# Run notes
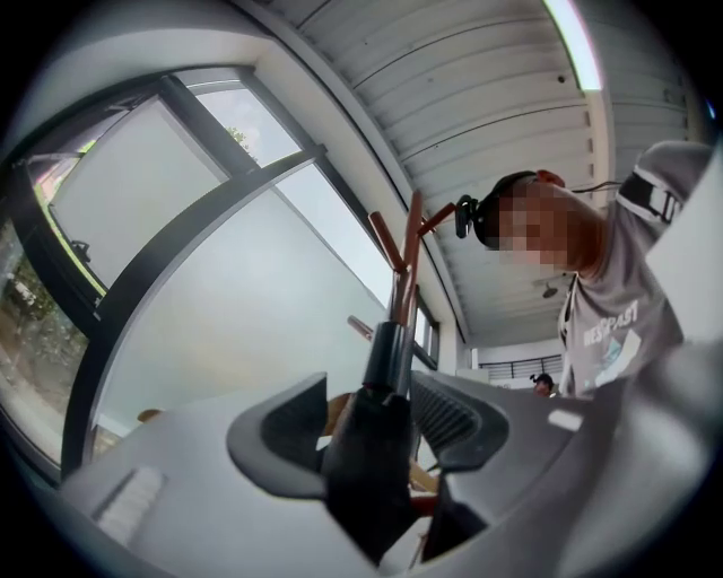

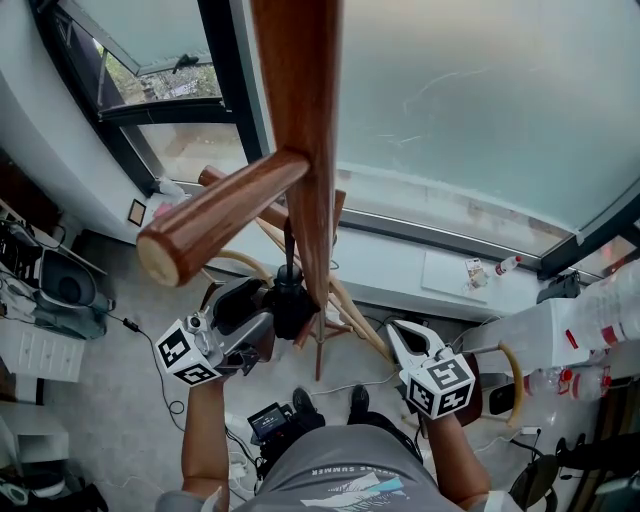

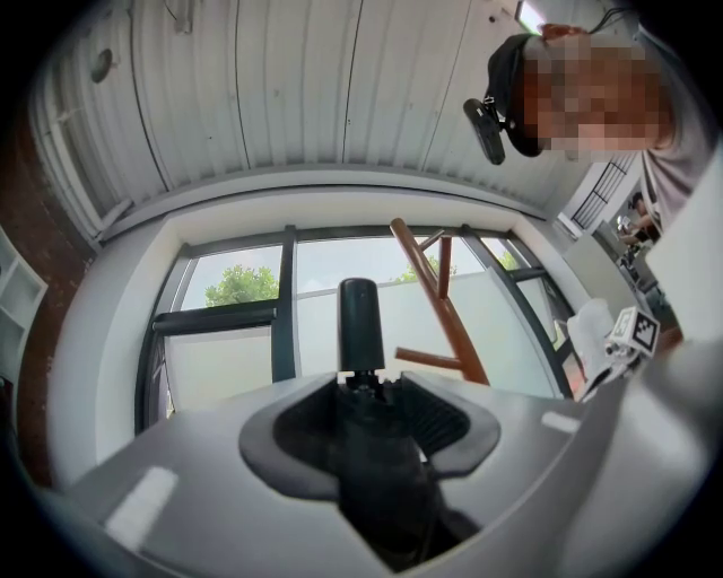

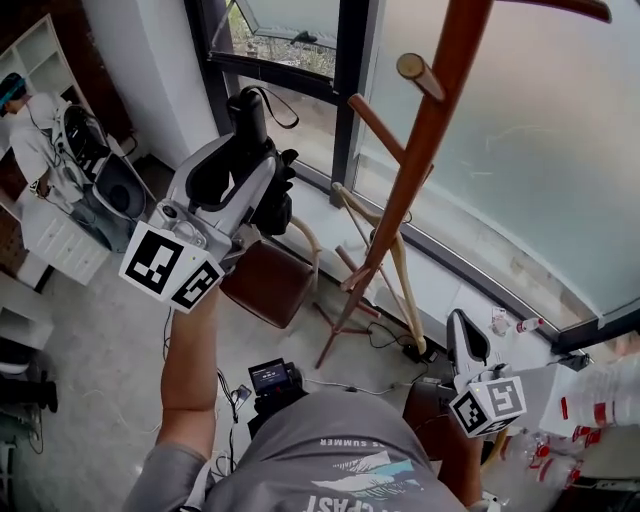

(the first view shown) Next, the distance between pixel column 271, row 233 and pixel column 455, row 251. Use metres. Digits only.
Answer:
1.85
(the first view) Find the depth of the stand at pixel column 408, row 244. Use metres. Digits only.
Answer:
0.25
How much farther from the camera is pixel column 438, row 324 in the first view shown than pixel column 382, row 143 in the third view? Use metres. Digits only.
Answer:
1.39
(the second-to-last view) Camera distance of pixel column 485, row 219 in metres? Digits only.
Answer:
1.58
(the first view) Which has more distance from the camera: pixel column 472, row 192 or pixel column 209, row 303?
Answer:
pixel column 472, row 192
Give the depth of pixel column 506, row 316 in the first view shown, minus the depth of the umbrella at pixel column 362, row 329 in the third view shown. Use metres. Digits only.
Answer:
2.32
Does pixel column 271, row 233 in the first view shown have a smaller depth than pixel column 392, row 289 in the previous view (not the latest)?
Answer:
Yes.
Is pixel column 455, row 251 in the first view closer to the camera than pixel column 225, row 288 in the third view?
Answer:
No.
